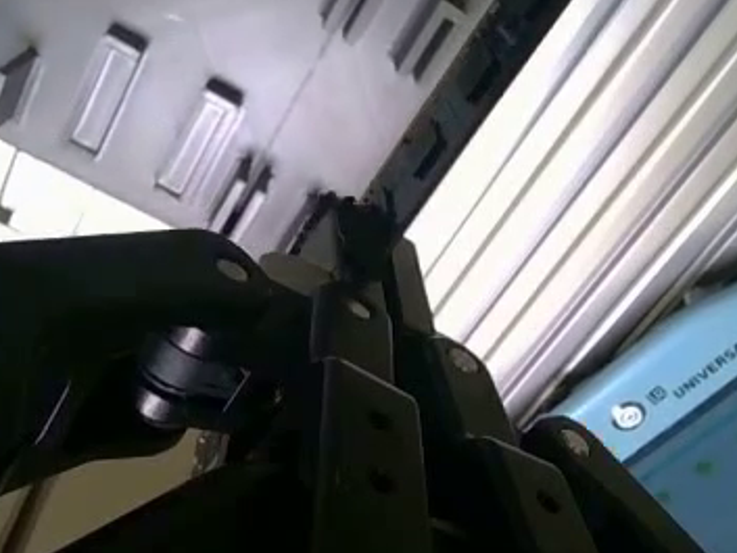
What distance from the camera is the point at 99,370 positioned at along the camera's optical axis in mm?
97

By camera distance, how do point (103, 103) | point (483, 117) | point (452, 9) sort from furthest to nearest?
point (103, 103), point (452, 9), point (483, 117)

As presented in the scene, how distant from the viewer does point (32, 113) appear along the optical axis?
369 millimetres

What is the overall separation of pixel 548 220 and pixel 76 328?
1.137 ft

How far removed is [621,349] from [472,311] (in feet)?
0.274

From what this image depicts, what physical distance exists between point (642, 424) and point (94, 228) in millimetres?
293

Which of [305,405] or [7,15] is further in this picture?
[7,15]

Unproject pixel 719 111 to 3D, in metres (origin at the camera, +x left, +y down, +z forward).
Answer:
(-0.161, -0.076, 0.387)

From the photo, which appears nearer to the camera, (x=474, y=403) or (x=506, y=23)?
(x=474, y=403)

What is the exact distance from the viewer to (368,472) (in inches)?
3.24

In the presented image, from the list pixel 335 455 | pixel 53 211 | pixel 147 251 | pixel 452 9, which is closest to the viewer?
pixel 335 455

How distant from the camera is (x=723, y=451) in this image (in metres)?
0.442

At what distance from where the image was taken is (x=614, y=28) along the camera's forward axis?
1.206 ft

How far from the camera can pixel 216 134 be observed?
0.367 metres

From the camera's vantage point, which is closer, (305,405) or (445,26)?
(305,405)

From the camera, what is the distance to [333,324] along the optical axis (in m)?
0.112

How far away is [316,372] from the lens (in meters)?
0.096

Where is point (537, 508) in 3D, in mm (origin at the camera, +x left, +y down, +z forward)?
(-18, 25, 88)

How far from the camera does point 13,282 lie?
0.086 meters

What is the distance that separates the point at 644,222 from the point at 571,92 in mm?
78

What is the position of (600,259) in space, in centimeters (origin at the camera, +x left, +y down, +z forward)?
(-11.7, -0.8, 42.2)

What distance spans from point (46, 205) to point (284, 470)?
348 millimetres
